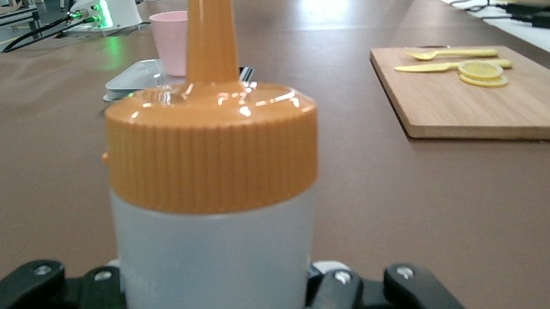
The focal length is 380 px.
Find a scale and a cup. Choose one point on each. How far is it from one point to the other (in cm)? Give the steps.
Scale: at (140, 80), depth ~ 55.0 cm
Cup: at (170, 41), depth ~ 52.0 cm
Offset in the image plane ~ 7.1 cm
Depth offset = 55.0 - 52.0 = 3.0 cm
Total distance = sqrt(offset in the image plane**2 + depth offset**2) = sqrt(7.1**2 + 3.0**2) = 7.7 cm
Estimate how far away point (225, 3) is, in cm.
9.1
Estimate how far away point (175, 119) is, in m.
0.074
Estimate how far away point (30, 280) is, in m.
0.095
